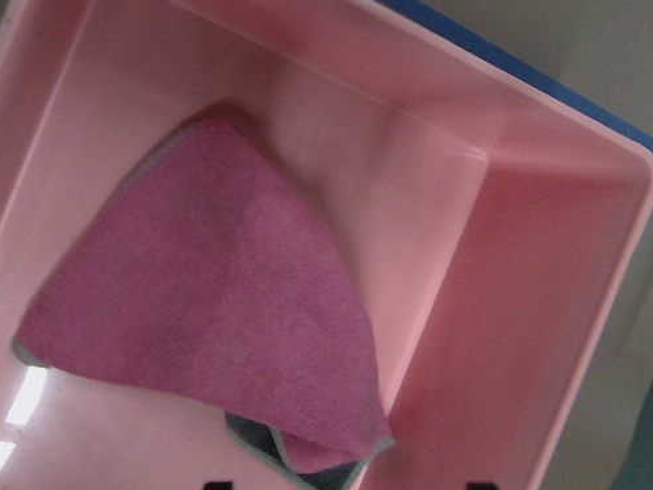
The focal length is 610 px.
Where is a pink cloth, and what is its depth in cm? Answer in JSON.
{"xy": [205, 289], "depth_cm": 28.0}
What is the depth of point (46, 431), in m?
0.28
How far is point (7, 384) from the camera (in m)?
0.28
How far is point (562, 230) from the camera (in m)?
0.27
